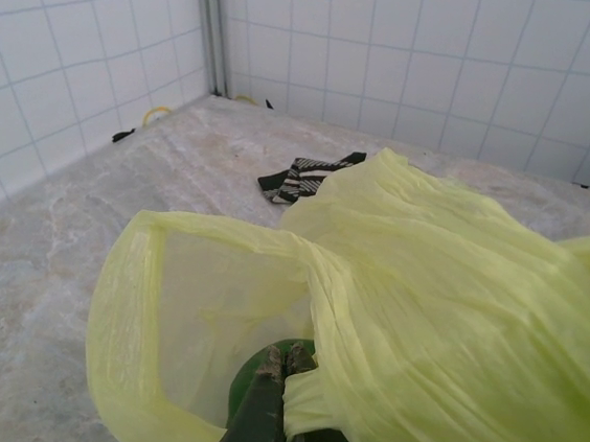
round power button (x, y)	no round power button in view
